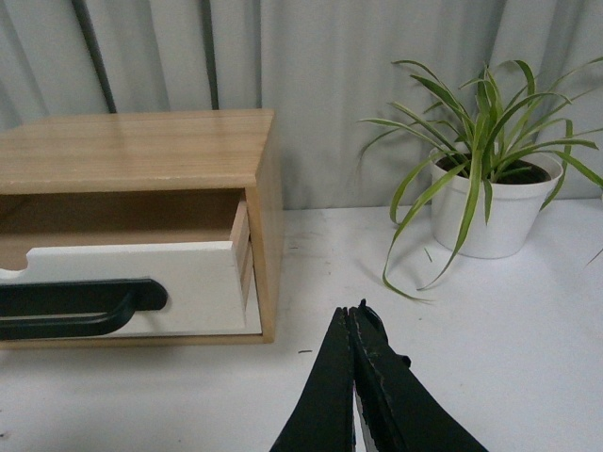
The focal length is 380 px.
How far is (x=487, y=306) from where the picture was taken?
482 millimetres

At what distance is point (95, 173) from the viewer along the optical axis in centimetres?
33.8

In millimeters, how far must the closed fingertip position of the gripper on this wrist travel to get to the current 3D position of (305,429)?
41

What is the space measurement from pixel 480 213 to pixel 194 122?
41.0cm

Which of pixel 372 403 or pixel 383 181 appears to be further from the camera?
pixel 383 181

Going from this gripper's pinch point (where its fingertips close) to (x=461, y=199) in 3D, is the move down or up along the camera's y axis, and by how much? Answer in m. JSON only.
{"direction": "up", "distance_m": 0.066}

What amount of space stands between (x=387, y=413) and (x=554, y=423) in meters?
0.385

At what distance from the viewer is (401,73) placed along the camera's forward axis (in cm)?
58.1

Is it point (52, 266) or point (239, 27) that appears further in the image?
point (239, 27)

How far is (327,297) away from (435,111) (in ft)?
1.171

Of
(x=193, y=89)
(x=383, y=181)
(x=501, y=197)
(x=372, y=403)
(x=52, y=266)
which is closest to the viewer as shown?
(x=372, y=403)

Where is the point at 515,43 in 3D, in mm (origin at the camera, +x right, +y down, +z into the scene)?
(312, -273, 542)

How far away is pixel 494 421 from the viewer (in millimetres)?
349

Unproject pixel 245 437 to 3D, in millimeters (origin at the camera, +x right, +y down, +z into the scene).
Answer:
(-52, 191, 343)

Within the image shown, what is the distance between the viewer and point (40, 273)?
0.848ft

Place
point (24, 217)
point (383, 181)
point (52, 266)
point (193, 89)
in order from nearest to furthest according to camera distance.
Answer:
point (52, 266), point (24, 217), point (193, 89), point (383, 181)

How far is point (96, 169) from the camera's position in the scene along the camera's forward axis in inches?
13.82

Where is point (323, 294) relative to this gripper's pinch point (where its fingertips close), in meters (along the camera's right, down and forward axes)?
(0.022, 0.065, 0.413)

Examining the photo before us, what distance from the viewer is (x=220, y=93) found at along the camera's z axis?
0.587 metres

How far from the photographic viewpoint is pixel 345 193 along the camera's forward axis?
2.329 ft

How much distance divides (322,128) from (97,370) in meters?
0.473

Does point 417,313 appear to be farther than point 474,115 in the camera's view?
No

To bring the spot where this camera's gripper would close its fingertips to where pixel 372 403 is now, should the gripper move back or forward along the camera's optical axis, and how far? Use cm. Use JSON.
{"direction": "back", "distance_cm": 2.6}

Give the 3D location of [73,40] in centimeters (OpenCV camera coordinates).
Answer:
(-32.8, -27.5, 53.5)

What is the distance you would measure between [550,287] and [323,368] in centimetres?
55.0

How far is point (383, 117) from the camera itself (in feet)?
2.028

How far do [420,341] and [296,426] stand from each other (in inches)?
16.13
